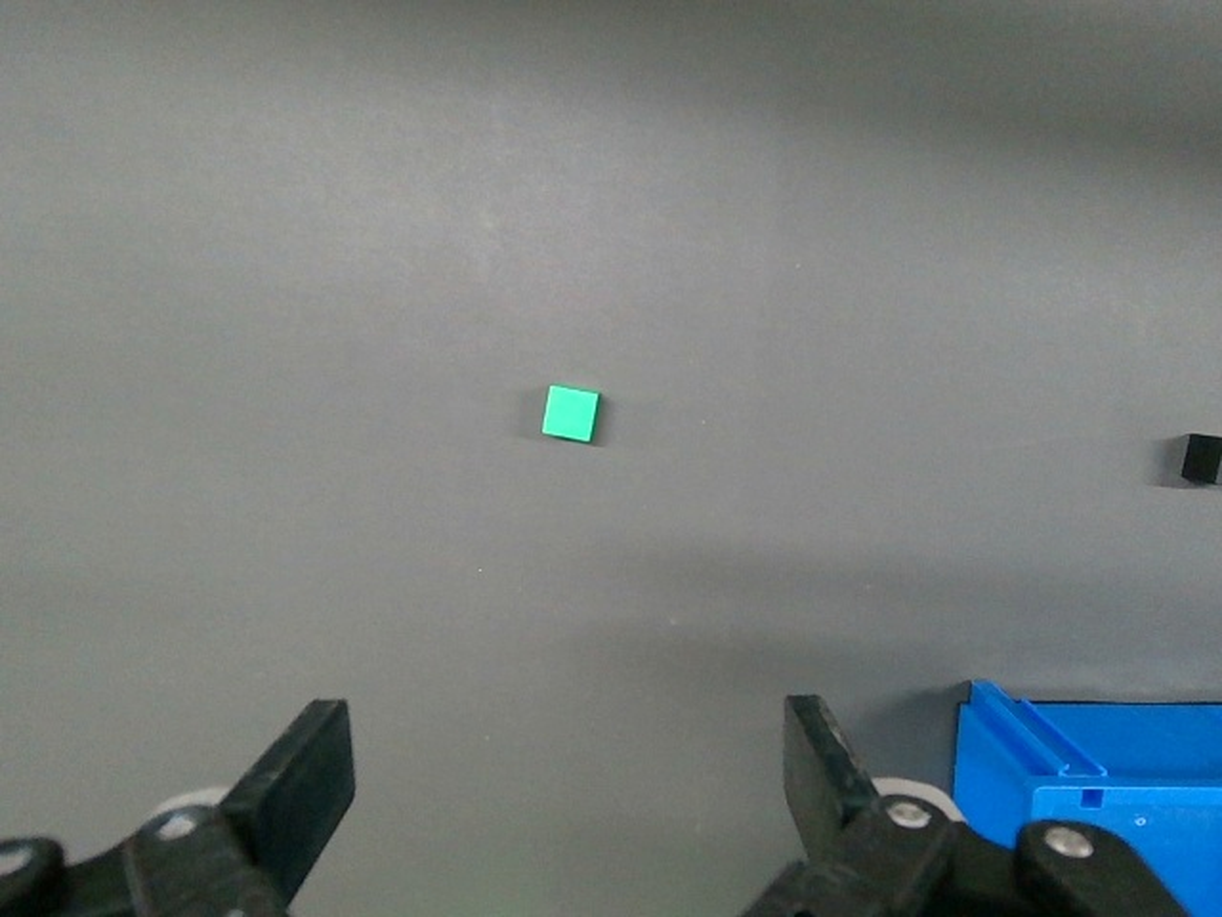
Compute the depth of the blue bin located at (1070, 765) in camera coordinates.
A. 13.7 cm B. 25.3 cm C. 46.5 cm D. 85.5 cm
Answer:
C
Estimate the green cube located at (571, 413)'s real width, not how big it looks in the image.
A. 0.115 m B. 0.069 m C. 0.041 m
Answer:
C
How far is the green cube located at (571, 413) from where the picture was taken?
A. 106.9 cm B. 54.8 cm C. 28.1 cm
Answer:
B
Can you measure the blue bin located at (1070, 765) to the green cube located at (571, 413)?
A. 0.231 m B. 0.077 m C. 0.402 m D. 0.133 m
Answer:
C
